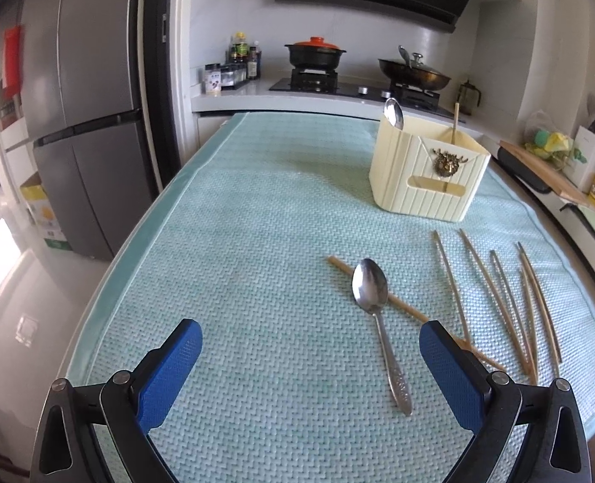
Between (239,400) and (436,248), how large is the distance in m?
0.296

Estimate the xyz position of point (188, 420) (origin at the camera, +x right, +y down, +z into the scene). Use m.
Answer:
(-0.087, 0.137, 0.153)

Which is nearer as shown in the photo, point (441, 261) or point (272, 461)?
point (272, 461)

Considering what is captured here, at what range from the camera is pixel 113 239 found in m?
1.085

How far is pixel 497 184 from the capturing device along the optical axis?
1.730ft

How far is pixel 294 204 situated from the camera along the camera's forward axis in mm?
379

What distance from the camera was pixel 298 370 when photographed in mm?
196

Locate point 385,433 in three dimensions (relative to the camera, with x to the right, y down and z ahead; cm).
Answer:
(6.6, 14.8, 15.2)

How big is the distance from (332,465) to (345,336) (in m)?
0.117

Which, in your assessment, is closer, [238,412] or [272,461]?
[272,461]

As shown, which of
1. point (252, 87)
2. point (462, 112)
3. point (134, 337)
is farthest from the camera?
point (462, 112)

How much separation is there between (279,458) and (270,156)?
0.477m

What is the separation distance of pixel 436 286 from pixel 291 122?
59.3cm

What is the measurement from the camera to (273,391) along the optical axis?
18.1 centimetres

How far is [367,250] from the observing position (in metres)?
0.309

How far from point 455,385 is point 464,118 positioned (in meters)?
1.252

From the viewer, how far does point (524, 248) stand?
33.3 centimetres

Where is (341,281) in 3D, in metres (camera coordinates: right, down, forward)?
(0.047, 0.043, 0.272)

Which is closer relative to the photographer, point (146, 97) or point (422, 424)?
point (422, 424)

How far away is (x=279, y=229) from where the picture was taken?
33.4 centimetres

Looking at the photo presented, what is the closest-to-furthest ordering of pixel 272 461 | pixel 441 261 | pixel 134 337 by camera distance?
1. pixel 272 461
2. pixel 134 337
3. pixel 441 261

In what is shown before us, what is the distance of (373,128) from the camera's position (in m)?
0.698

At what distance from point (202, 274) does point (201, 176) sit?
0.739 ft
